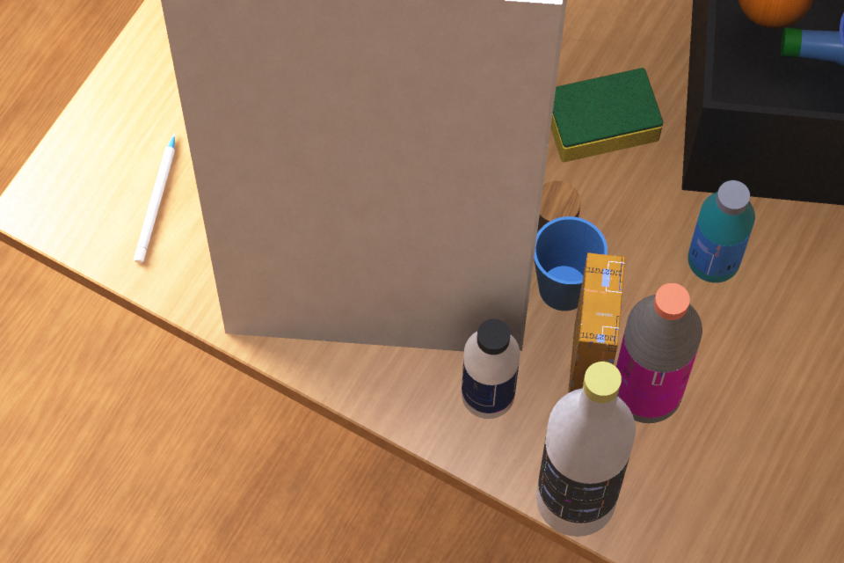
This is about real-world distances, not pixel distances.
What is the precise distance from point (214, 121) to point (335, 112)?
0.335ft

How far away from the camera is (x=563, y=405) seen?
1.839 metres

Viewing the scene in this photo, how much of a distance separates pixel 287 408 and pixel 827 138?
918 millimetres

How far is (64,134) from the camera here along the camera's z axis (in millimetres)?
2182

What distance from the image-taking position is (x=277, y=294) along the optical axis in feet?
6.548

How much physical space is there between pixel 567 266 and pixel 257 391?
0.707 m

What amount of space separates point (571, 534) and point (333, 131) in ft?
1.685

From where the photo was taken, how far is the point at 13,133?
2864mm

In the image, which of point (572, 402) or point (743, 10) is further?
point (743, 10)

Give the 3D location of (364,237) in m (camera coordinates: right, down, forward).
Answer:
(-0.050, -0.038, 1.871)

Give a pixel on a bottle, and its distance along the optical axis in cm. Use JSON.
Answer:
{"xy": [658, 354], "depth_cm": 191.3}

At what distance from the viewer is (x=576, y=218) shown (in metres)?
2.050

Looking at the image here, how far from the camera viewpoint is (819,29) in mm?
2237

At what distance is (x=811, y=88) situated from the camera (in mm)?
2207

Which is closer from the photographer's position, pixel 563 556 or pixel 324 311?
pixel 324 311

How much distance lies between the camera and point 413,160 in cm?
173.2

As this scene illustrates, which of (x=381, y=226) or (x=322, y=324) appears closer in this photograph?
(x=381, y=226)

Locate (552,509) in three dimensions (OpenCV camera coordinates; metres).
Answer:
(0.120, 0.210, 1.969)
